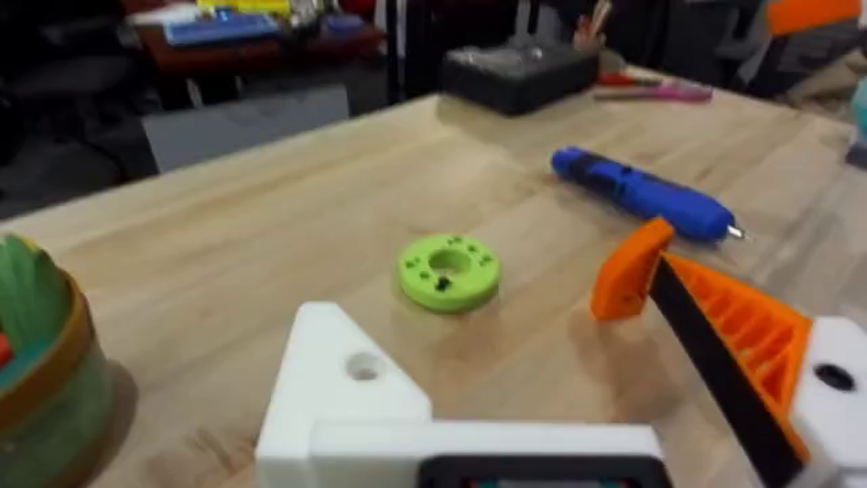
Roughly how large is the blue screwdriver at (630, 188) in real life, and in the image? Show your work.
Actual span ≈ 21.6 cm
Edge pixels: (553, 155), (743, 236)
Span in the image = √((743 − 553)² + (236 − 155)²) = 207 px
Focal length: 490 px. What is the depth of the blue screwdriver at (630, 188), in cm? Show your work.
Distance = focal length × actual span / span in the image = 490 × 21.6 / 207 = 51.1 cm
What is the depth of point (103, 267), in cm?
44.7
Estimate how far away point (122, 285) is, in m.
0.427
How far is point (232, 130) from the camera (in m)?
1.489
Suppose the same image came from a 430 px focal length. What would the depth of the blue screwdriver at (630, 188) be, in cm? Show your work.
Distance = focal length × actual span / span in the image = 430 × 21.6 / 207 = 44.9 cm
